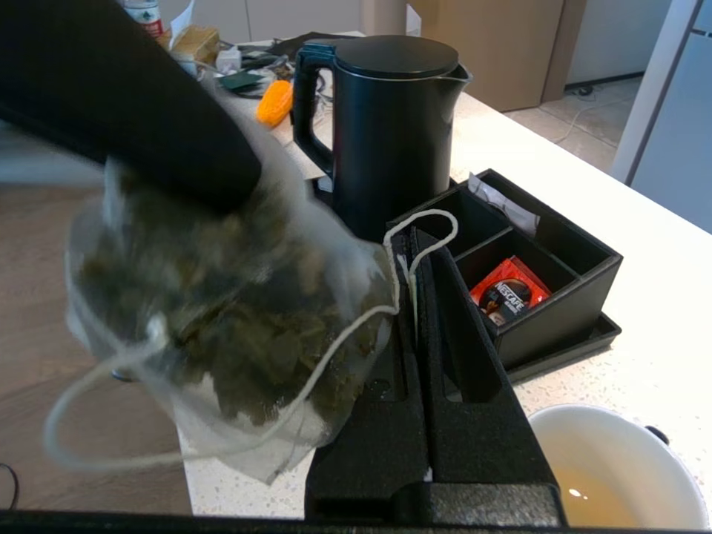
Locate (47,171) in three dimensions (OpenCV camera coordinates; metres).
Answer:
(-1.642, -0.507, 2.574)

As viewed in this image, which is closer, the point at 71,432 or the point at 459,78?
the point at 459,78

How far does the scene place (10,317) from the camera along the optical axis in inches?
67.69

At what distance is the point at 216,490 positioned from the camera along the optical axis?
0.32 metres

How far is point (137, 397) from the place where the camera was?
56.21 inches

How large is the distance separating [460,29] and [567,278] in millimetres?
2629

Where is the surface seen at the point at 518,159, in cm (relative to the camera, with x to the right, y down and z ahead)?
(23.5, -15.6, 68.4)

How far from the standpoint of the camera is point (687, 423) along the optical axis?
1.152 ft

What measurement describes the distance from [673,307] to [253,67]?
3.011 ft

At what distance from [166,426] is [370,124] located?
3.922 ft

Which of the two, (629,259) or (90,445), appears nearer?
(629,259)

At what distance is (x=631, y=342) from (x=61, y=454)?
1415mm

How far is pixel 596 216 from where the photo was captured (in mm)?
566

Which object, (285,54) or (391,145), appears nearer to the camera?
(391,145)

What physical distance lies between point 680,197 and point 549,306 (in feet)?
5.00

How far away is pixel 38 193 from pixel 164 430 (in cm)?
169.1

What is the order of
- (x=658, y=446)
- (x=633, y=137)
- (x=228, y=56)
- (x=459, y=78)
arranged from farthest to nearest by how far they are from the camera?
(x=633, y=137)
(x=228, y=56)
(x=459, y=78)
(x=658, y=446)

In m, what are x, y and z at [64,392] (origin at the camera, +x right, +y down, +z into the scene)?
(-0.862, 0.372, 1.429)

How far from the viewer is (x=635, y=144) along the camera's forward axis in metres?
1.67

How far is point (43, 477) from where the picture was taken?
4.090 ft

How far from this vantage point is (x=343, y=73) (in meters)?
0.45

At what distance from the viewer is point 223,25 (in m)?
2.00

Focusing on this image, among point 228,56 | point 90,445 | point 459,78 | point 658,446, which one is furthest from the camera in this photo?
point 90,445
